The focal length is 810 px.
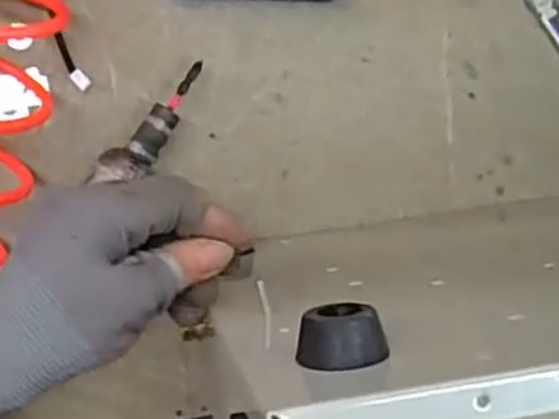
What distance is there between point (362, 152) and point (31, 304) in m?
0.320

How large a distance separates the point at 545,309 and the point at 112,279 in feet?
1.272

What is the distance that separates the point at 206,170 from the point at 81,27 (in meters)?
0.127

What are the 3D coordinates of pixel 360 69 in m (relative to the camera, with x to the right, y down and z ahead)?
(0.053, -0.096, 0.567)

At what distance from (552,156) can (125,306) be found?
15.39 inches

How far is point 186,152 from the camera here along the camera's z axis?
0.552m

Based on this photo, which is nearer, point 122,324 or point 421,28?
point 122,324

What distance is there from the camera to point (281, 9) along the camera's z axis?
21.63 inches

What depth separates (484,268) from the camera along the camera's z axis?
0.598 metres

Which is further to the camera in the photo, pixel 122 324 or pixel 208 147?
pixel 208 147

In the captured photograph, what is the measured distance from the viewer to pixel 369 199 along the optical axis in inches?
22.75

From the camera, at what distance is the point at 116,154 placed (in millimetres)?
507

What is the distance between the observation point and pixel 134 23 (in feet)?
1.728

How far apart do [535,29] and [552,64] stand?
0.027m

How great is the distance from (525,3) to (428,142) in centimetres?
11.5

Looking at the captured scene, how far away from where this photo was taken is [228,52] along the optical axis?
546 millimetres

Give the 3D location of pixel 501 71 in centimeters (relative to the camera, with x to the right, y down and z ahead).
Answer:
(15.2, -9.6, 58.7)

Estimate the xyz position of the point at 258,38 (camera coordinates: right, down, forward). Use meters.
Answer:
(-0.016, -0.115, 0.549)

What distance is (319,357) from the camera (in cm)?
27.5

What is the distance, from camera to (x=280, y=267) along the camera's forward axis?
0.549m
